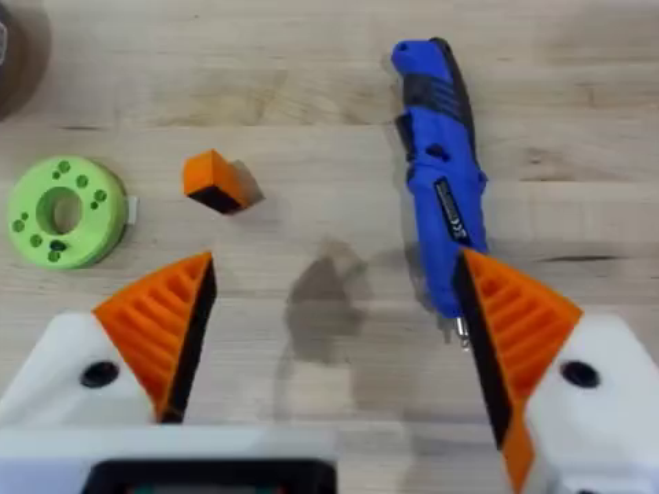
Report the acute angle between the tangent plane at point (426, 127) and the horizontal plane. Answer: 18°
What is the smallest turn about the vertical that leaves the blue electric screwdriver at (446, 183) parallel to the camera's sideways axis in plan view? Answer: 81°
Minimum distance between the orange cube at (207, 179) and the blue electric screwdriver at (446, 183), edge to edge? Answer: 12.0cm
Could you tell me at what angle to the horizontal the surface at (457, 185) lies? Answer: 12°
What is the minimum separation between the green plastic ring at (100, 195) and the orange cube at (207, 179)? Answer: 7.2cm
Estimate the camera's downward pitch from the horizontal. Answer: 84°
